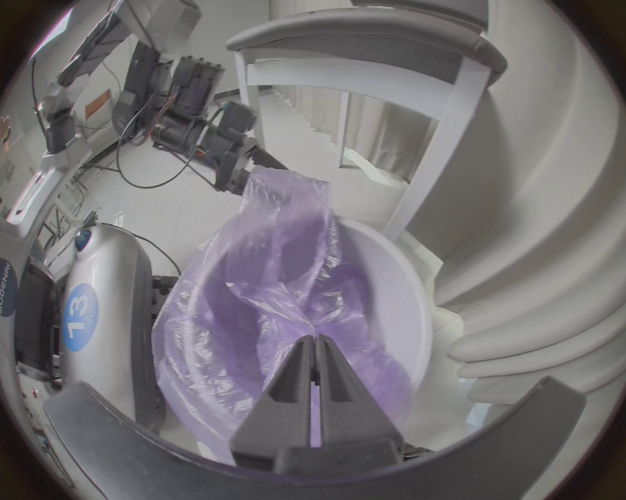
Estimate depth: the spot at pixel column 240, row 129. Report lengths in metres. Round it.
0.16 m
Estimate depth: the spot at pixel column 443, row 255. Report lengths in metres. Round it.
0.38 m
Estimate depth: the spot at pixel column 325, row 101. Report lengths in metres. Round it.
0.69 m
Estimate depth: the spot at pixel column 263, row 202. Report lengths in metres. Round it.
0.17 m
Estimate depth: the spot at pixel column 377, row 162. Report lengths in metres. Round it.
0.59 m
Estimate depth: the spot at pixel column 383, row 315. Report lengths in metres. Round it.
0.19 m
